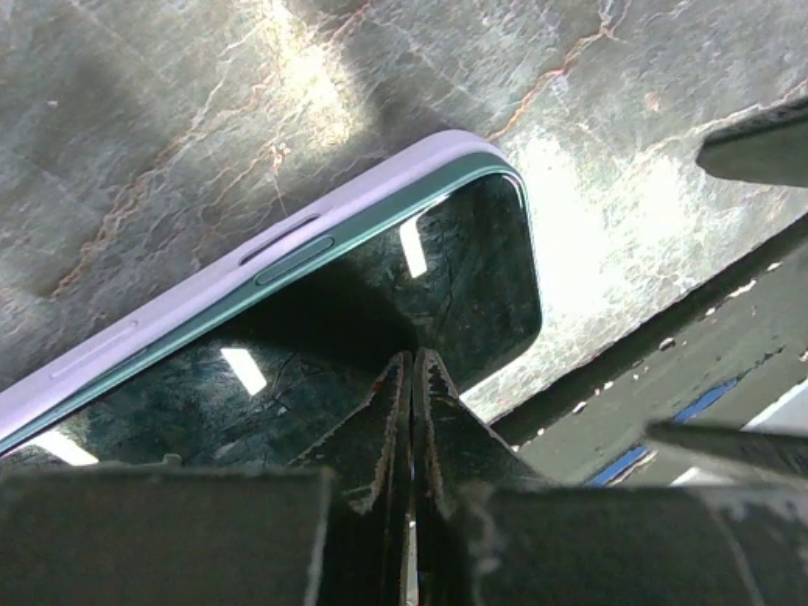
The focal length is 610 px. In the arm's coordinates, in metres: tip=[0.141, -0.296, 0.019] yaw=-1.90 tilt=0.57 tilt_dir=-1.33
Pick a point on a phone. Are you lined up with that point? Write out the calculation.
Phone: pixel (256, 379)
Spot straight below the gripper: (383, 331)
Offset right in the image ≈ -0.036 m
Offset up in the image ≈ 0.008 m (as if seen from straight overhead; perspective puts the point's pixel below the landing spot)
Image right, in the arm's axes = (cos(yaw), sin(yaw)) = (cos(-1.90), sin(-1.90)) = (-0.323, -0.946)
Image up, in the arm's axes = (-sin(yaw), cos(yaw)) = (0.946, -0.323)
Move = offset right × image right + offset up × image up = -0.036 × (-0.323, -0.946) + 0.008 × (0.946, -0.323) = (0.019, 0.031) m
Target = tip + move = (0.141, -0.296) + (0.019, 0.031) = (0.160, -0.265) m
Length of the move = √(0.019² + 0.031²) = 0.036 m
Lined up (within 0.02 m)? 0.036 ≥ 0.02, so no
